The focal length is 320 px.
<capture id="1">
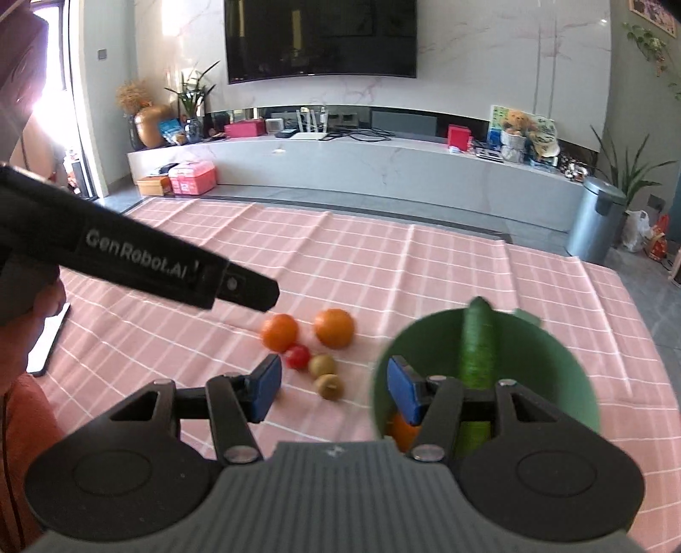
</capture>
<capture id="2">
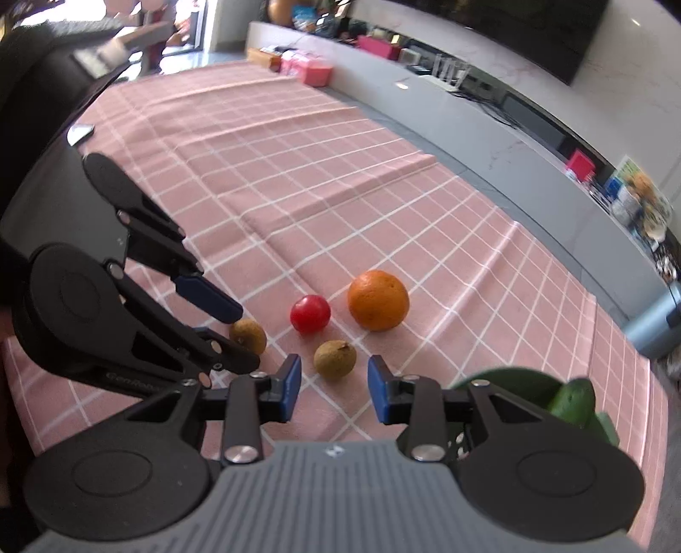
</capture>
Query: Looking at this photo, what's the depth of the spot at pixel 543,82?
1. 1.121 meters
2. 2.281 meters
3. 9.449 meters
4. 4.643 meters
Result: 1
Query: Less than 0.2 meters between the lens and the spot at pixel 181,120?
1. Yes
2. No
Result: 2
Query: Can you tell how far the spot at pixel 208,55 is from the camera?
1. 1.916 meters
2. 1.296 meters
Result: 1
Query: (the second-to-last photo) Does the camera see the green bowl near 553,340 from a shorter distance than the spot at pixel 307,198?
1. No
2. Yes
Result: 2
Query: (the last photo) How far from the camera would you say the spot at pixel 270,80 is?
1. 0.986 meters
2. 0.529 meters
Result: 2
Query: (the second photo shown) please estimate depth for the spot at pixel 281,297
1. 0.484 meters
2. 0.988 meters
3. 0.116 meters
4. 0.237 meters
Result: 4
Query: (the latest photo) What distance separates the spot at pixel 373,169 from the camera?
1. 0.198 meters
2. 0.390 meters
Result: 2
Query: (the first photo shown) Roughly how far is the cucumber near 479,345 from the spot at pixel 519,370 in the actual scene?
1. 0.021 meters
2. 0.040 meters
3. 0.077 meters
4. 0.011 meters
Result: 3
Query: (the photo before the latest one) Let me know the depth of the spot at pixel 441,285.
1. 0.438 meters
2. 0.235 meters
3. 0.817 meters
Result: 1
